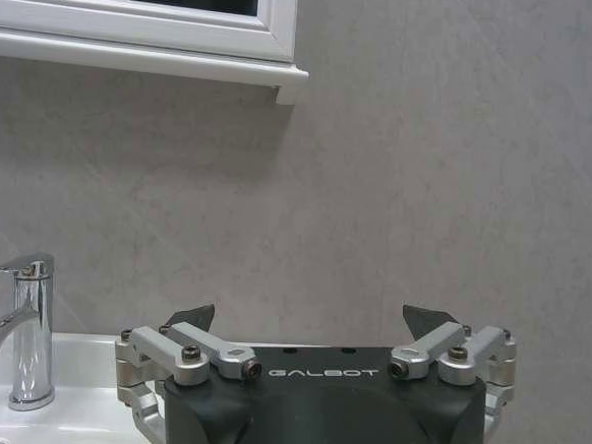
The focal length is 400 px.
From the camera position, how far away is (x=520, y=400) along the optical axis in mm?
666

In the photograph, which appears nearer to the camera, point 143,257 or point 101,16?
point 101,16

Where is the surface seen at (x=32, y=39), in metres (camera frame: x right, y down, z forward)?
(-0.301, -0.209, 0.441)

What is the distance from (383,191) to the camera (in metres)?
0.620

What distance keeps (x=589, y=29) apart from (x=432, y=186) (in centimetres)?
37.5

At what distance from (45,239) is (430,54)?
0.642 m

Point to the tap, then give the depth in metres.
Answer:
[26, 331], 0.475 metres

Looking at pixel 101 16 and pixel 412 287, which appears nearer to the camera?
pixel 101 16

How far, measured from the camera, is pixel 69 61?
18.59 inches

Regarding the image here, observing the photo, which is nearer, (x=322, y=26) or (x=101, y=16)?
(x=101, y=16)

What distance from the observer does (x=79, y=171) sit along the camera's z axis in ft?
1.833

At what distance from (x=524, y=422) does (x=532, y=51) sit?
0.616 m

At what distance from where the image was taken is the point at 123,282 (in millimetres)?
573

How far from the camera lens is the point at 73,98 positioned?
554 millimetres

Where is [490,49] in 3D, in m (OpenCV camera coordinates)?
(0.312, -0.277, 0.633)

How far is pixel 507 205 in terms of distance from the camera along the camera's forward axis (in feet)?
2.119

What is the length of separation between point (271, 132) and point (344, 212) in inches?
6.50

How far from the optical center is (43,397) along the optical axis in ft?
1.613
